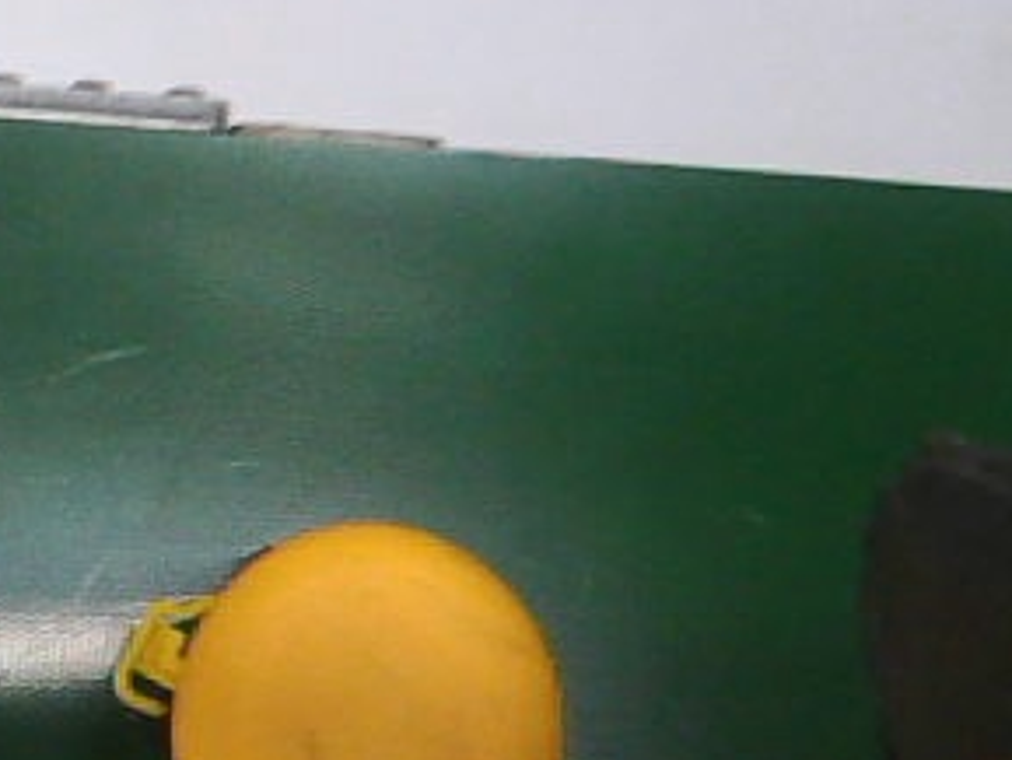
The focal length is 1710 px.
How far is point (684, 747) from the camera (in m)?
0.236
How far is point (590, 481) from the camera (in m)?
0.245
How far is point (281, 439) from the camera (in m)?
0.242
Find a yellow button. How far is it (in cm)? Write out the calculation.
Pixel: (369, 723)
Edge pixels: (173, 728), (562, 728)
Span in pixels = 562 - 173 = 389 px
Real span ≈ 3.5 cm
Depth = focal length * real span / span in pixels = 1710 * 3.5 / 389 = 15.4 cm
